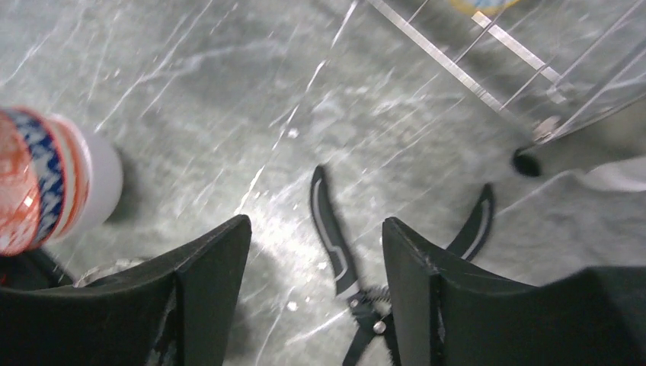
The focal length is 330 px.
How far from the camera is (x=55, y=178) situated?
0.243 meters

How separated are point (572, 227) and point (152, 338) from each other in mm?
245

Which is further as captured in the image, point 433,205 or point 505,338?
point 433,205

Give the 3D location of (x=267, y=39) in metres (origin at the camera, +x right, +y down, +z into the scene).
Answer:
(-0.053, -0.122, 0.282)

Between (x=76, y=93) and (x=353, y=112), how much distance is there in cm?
30.4

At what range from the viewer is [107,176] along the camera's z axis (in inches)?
11.35

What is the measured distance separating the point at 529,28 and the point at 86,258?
44.8 cm

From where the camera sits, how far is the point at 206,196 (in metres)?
0.298

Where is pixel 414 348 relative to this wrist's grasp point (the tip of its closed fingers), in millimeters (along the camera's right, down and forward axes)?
(33, 33, -47)

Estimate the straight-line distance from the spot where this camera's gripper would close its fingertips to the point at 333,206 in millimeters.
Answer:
114

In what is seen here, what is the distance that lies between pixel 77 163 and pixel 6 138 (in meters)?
0.043

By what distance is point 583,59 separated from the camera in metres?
0.214

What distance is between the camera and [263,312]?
0.280 metres

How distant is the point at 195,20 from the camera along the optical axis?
0.997ft

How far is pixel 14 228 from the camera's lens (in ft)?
0.761

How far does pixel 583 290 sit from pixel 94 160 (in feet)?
1.077

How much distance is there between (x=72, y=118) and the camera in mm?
350

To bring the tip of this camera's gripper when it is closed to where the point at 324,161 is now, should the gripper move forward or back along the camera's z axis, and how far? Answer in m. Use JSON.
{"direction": "forward", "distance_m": 0.117}

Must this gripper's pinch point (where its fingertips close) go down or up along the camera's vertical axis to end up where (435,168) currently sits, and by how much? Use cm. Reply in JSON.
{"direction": "up", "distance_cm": 2.8}

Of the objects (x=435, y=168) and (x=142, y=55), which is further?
(x=142, y=55)

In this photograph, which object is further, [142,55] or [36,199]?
[142,55]

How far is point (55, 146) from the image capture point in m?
0.249

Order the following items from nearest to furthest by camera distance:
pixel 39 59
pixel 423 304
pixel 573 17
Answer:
pixel 423 304
pixel 573 17
pixel 39 59

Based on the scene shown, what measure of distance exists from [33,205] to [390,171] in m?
0.259

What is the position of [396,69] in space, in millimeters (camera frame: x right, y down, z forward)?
(51, -85, 249)

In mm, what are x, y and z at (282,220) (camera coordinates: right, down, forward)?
(-39, 33, 276)

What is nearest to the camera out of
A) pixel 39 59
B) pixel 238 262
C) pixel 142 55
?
pixel 238 262
